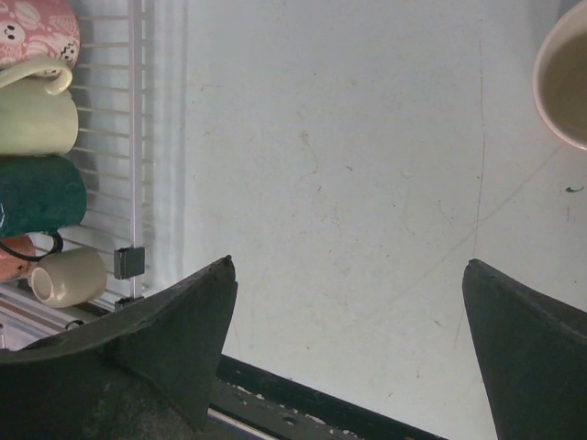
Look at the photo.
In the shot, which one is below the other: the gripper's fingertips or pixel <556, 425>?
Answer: pixel <556, 425>
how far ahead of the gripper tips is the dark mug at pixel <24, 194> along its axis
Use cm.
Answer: 19.7
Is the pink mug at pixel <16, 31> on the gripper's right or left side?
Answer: left
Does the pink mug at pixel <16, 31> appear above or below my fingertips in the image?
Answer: above
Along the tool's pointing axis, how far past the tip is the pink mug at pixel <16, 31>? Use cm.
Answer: 29.5
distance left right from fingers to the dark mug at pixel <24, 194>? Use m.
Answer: 0.341 to the left
